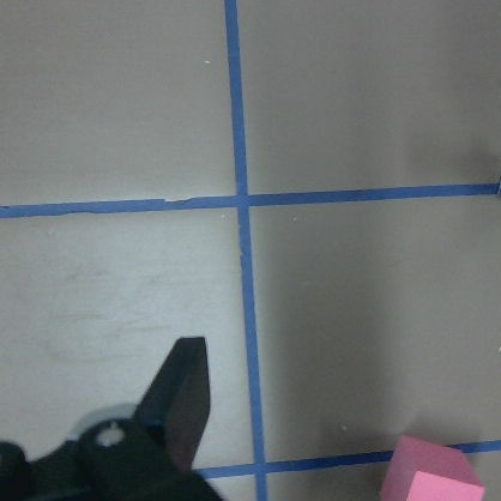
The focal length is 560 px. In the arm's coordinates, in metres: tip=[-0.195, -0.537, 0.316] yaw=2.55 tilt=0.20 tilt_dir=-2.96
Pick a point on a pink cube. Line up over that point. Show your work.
Pink cube: pixel (428, 471)
Spot straight below the gripper: (304, 232)
Offset right in the picture ≈ 0.094 m
Offset up in the picture ≈ -0.194 m
Picture right, in the arm's axes = (cos(yaw), sin(yaw)) = (cos(2.55), sin(2.55)) = (-0.830, 0.558)
Picture up, in the arm's axes = (-sin(yaw), cos(yaw)) = (-0.558, -0.830)
Move = offset right * picture right + offset up * picture up = 0.094 * (-0.830, 0.558) + (-0.194) * (-0.558, -0.830) = (0.030, 0.213) m
New position = tip + move = (-0.195, -0.537) + (0.030, 0.213) = (-0.165, -0.324) m
Distance to move = sqrt(0.030^2 + 0.213^2) = 0.215 m
Lined up before moving (within 0.02 m)? 0.215 >= 0.02, so no
